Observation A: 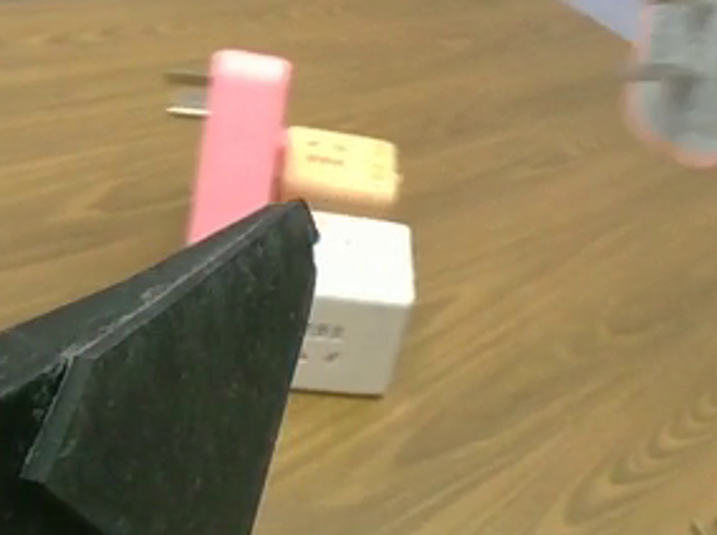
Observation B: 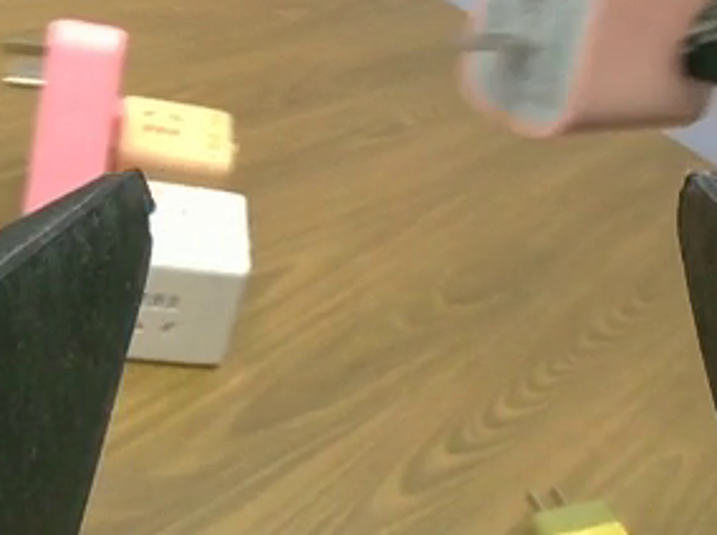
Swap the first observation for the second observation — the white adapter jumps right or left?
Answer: Left.
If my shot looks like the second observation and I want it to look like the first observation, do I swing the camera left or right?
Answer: Left.
